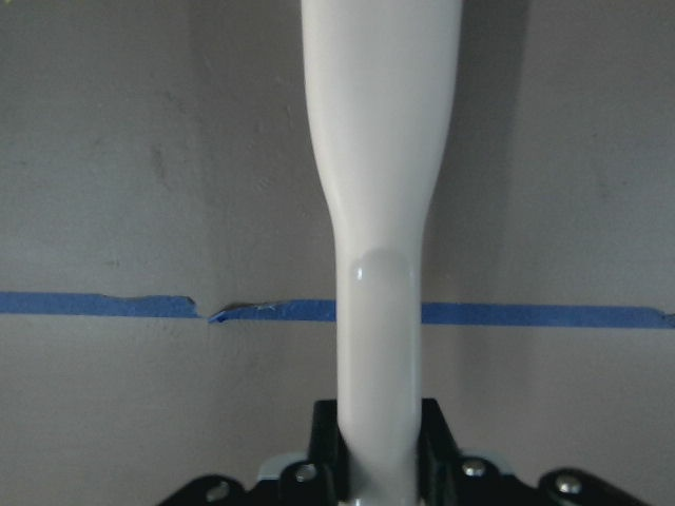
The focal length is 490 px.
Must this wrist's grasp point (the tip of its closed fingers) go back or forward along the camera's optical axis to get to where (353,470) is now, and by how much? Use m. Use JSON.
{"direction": "back", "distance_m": 0.027}

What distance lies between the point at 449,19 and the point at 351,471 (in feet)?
0.406

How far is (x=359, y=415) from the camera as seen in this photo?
132mm

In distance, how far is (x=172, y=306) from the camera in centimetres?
19.9

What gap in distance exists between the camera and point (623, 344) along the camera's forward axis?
20.6 cm

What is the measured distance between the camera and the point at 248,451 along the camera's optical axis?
22.6cm

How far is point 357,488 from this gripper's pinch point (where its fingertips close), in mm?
29

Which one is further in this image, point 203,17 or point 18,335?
point 18,335

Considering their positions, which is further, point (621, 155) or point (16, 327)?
point (16, 327)

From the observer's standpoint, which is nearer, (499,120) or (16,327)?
(499,120)

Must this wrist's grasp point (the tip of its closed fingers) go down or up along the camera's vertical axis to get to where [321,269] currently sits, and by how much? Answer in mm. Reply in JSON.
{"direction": "up", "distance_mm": 52}

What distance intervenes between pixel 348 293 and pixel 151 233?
9.4 cm

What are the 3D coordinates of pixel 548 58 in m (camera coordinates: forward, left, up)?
(0.165, -0.071, 0.066)

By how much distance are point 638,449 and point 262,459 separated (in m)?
0.175

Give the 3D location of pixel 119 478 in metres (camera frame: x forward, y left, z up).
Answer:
(0.232, 0.104, -0.106)

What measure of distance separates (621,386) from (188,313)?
189 mm

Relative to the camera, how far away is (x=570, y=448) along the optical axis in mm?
226

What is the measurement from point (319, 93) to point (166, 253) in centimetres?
9.7

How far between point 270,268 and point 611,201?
5.19 inches

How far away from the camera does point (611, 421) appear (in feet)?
0.723

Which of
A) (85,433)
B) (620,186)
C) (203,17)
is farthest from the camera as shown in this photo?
(85,433)

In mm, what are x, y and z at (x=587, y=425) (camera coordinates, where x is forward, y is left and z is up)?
(221, -113, -77)

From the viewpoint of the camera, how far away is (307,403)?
8.53 inches

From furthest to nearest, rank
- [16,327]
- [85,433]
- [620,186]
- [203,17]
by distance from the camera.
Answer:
1. [85,433]
2. [16,327]
3. [620,186]
4. [203,17]

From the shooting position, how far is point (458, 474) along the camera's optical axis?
0.367 ft

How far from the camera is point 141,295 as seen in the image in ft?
0.647

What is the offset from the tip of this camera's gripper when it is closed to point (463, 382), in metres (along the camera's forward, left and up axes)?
(0.052, -0.042, 0.002)
